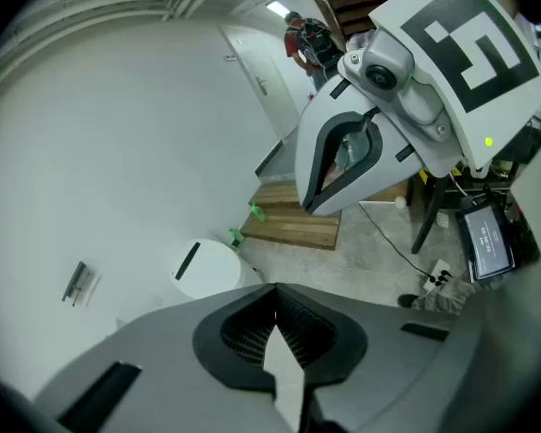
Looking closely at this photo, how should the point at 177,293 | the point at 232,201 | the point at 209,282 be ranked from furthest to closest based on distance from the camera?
the point at 232,201
the point at 177,293
the point at 209,282

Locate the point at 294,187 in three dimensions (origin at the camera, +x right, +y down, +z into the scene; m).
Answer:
(0.249, -0.305, 1.451)

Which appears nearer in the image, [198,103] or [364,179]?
[364,179]

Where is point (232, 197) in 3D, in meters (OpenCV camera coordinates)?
(-0.414, -0.203, 1.511)

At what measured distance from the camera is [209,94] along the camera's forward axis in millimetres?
1154

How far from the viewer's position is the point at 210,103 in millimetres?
1181

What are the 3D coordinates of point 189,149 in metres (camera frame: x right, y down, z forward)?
(-0.718, -0.588, 1.103)

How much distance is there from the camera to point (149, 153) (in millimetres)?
848

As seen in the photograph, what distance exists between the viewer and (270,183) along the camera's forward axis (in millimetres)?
1726

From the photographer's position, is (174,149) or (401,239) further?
(174,149)

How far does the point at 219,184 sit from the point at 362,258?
4.619 feet

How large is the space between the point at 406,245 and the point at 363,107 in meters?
1.17

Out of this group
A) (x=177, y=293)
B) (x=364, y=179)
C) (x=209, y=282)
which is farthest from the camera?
(x=177, y=293)

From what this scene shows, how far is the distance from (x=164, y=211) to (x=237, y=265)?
74.9 cm

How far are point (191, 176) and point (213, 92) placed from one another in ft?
3.21

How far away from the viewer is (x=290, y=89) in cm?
229.1

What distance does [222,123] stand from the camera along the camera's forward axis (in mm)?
1335

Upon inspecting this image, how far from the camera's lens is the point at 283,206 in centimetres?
145.0

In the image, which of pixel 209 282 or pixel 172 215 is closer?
pixel 209 282

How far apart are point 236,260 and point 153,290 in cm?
81.3

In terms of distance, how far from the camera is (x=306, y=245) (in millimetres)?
1150

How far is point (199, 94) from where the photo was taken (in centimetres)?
106.9

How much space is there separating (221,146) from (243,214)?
78.6 centimetres
